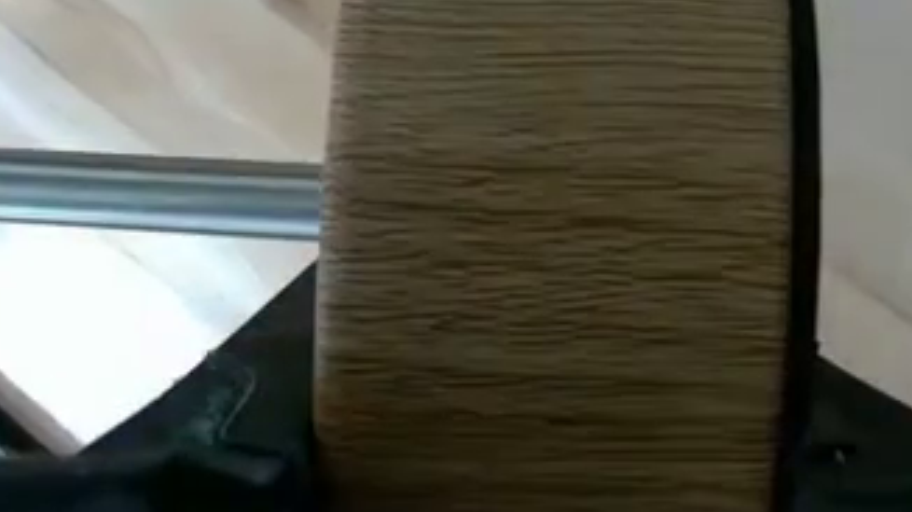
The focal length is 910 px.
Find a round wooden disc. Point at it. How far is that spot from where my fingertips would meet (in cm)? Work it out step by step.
Where the fingertips would meet: at (499, 288), depth ≈ 11.0 cm
Round wooden disc: at (563, 121), depth ≈ 7.0 cm
Ahead = object depth − fingertip depth = 7.0 − 11.0 = -4.0 cm
Right of the fingertips ≈ 0.1 cm
Down from the fingertips ≈ -2.0 cm
Distance = √(ahead² + right² + down²) = √((-4.0)² + 0.1² + (-2.0)²) = 4.5 cm
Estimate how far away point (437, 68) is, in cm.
7.1
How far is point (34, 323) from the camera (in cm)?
49.9
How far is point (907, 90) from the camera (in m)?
0.286
